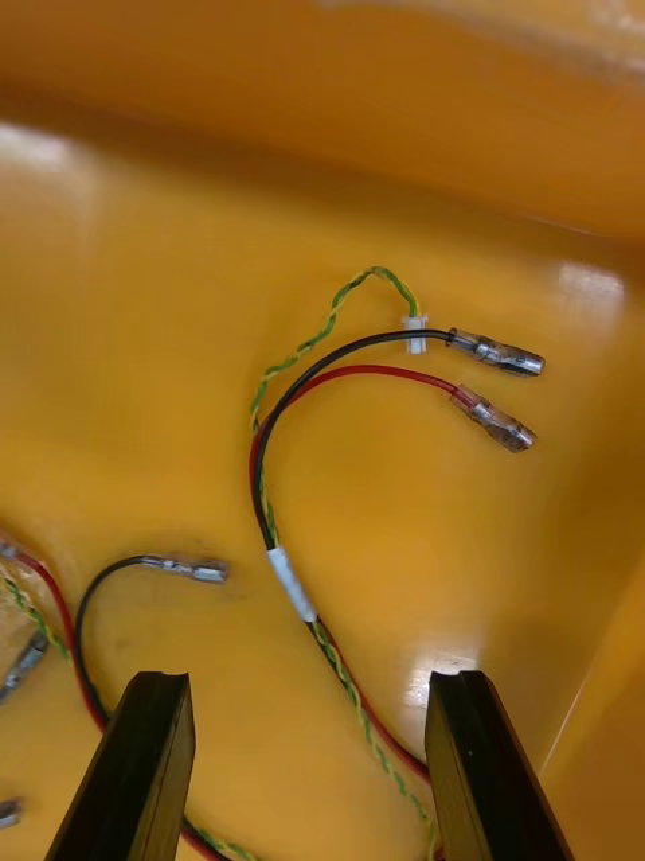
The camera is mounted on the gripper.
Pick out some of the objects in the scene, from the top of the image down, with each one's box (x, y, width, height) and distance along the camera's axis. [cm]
- wire harness: [249, 268, 295, 553]; 12.5 cm
- wire harness: [0, 537, 258, 324]; 16.6 cm

